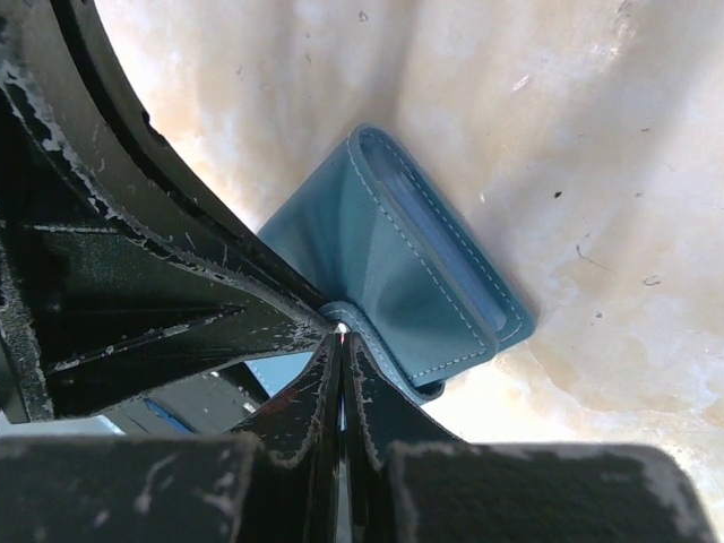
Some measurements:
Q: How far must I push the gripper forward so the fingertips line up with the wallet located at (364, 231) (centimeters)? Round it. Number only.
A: 2
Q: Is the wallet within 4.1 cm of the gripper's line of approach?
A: Yes.
